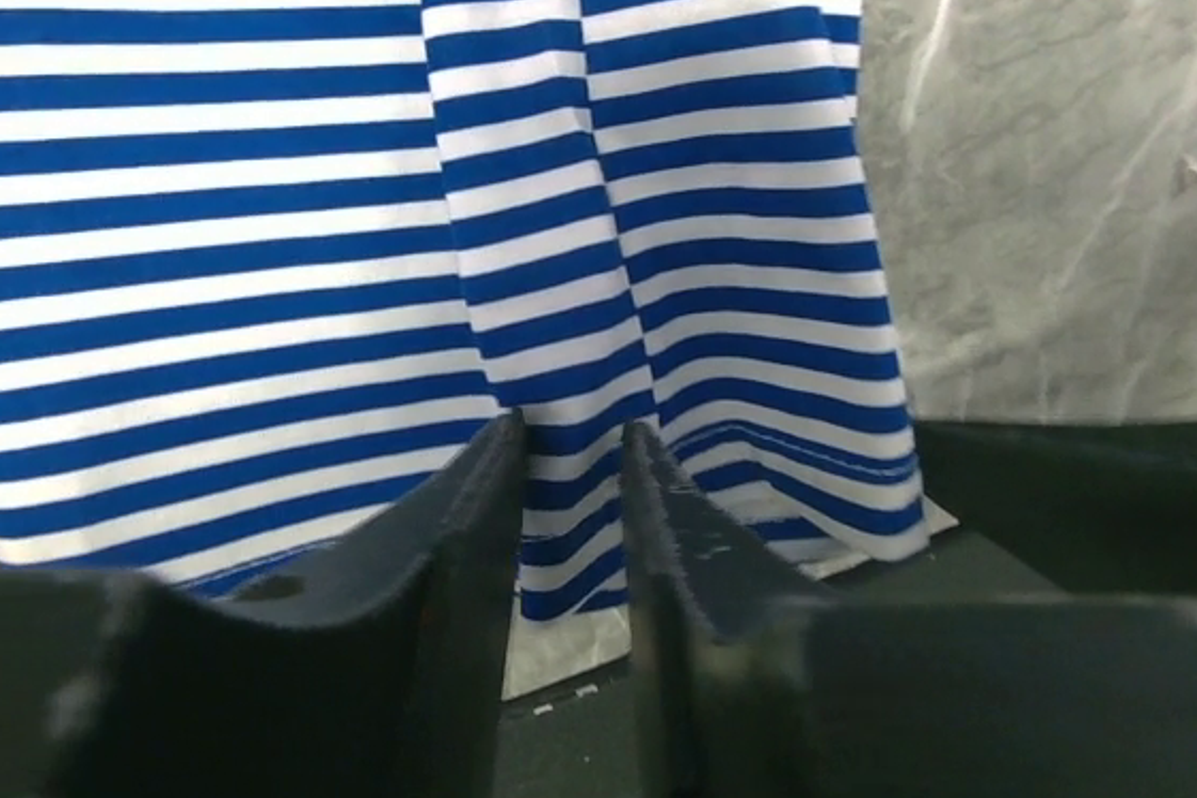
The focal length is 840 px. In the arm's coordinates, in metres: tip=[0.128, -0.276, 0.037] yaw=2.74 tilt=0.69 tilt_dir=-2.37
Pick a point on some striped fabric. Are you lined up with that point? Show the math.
Striped fabric: pixel (348, 139)
Where the gripper would land if lowered vertically: (565, 426)
Error right in the image: about -0.035 m
Error up in the image: about 0.051 m
Image right, in the arm's axes = (cos(yaw), sin(yaw)) = (cos(2.74), sin(2.74)) = (-0.920, 0.391)
Image up, in the arm's axes = (-sin(yaw), cos(yaw)) = (-0.391, -0.920)
Move = error right * image right + error up * image up = -0.035 * (-0.920, 0.391) + 0.051 * (-0.391, -0.920) = (0.012, -0.061) m
Target = tip + move = (0.128, -0.276) + (0.012, -0.061) = (0.140, -0.337) m
Distance to move = sqrt(0.012^2 + (-0.061)^2) = 0.062 m
Lined up (within 0.02 m)? 0.062 >= 0.02, so no
